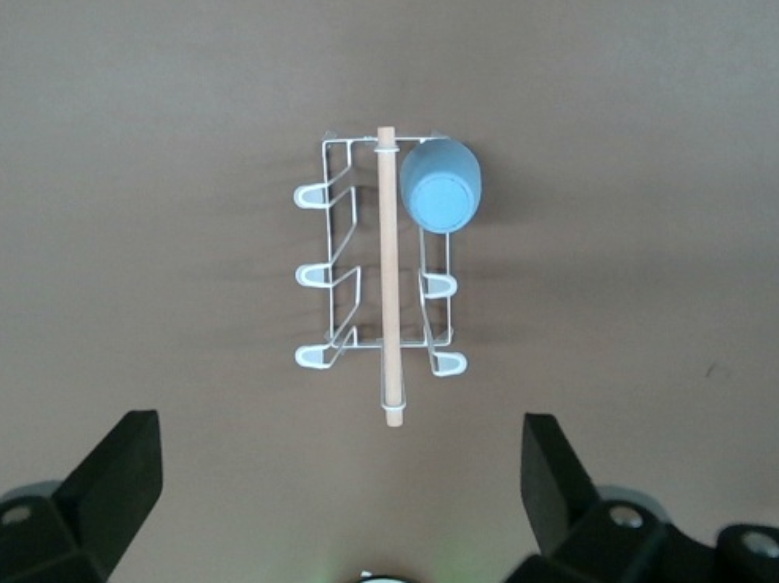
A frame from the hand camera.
gap fingertips the cup at (440, 182):
351 mm
fingertip distance (the holder at (391, 282)):
334 mm
